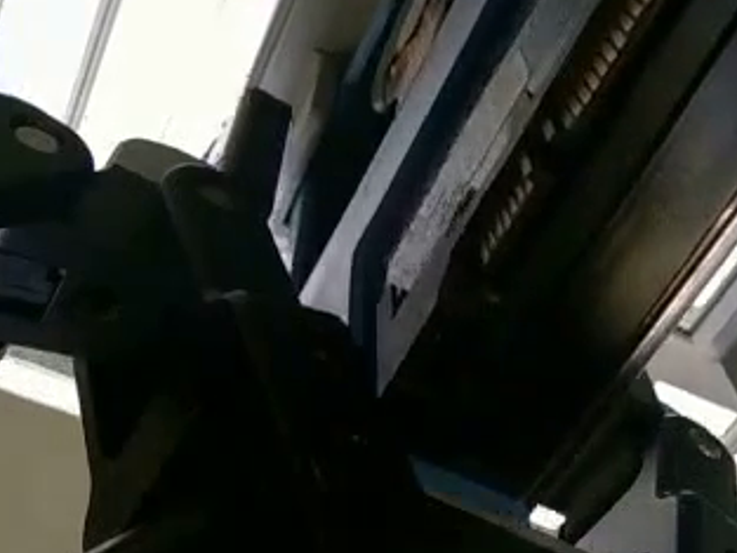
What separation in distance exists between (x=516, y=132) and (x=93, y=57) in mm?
173

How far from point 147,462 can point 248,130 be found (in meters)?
0.055

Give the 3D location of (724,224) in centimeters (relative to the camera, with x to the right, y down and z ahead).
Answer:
(3.1, -0.5, 8.0)

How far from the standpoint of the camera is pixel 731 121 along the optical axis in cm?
7.5

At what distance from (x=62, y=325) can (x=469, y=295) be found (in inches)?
1.68

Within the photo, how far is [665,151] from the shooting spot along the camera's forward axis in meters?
0.076

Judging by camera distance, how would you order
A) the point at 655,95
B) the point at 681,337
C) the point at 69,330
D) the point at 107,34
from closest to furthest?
the point at 655,95, the point at 69,330, the point at 107,34, the point at 681,337

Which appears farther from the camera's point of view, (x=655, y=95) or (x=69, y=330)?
(x=69, y=330)

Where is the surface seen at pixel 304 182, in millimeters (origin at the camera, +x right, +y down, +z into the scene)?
(-13, -19, 187)

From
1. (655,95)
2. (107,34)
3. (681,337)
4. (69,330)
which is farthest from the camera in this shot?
(681,337)

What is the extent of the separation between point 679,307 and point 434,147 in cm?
4.1

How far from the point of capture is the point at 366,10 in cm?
22.0

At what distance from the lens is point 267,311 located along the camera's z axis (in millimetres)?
92

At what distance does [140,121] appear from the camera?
0.239 metres

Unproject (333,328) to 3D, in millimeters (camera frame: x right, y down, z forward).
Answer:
(-4, 5, 95)

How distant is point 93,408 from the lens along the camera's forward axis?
0.316ft

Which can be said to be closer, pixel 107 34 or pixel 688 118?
pixel 688 118

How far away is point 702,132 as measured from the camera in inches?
2.97

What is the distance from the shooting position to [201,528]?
7.3 centimetres

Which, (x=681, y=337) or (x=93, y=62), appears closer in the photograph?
(x=93, y=62)

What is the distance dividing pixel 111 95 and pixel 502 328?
175 millimetres

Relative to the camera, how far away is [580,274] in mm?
83
